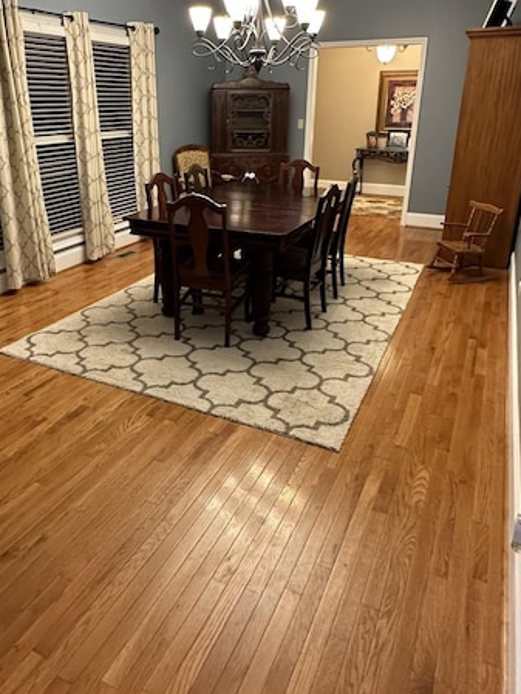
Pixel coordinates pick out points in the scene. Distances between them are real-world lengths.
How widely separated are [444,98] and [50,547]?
563 cm

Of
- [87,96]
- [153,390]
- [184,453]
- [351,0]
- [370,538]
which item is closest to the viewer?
[370,538]

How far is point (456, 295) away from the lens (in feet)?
14.0

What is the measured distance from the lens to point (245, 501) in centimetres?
214

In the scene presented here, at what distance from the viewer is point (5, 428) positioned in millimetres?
2442

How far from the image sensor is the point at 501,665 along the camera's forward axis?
1.64 metres

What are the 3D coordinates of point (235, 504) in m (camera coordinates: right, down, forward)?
(-0.11, 0.59, 2.12)

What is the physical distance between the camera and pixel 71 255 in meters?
4.59

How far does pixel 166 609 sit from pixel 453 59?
18.7ft

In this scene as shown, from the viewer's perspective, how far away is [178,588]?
5.82ft

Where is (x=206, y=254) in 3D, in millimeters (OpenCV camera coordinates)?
(-342, -589, 3141)

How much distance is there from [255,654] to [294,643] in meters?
0.12

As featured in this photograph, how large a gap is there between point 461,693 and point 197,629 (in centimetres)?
73

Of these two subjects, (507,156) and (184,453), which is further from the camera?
(507,156)

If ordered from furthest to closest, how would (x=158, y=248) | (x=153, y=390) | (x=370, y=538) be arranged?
(x=158, y=248)
(x=153, y=390)
(x=370, y=538)

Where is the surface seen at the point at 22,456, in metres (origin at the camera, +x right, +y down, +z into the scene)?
(-1.05, 0.47, 2.28)

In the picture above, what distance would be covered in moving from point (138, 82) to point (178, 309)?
2.75 metres

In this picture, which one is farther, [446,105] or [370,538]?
[446,105]

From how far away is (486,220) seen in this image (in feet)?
16.0

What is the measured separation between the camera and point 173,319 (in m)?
3.58

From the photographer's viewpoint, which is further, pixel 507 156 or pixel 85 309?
pixel 507 156

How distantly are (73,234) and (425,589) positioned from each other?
157 inches

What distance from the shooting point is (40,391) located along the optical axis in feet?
8.98
